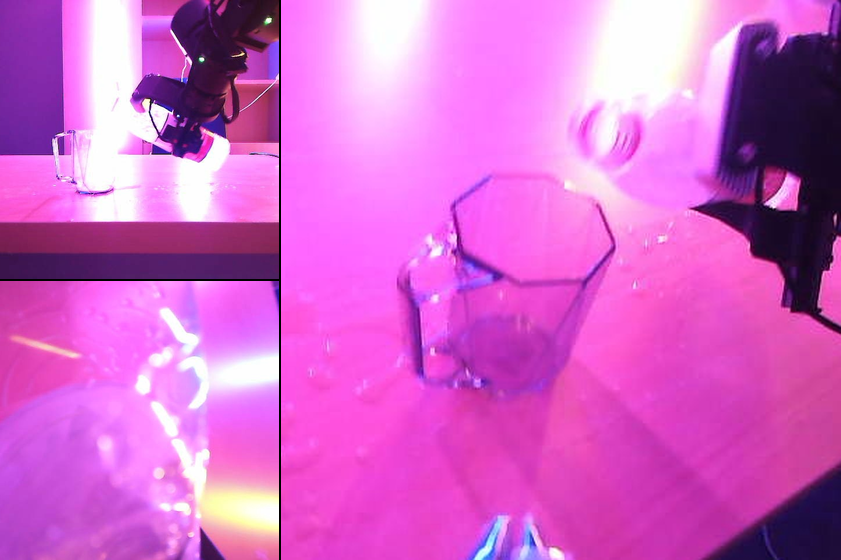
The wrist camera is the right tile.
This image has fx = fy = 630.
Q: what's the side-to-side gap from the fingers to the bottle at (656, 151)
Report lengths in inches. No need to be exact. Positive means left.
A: -2
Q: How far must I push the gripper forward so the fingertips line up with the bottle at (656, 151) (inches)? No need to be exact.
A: 9
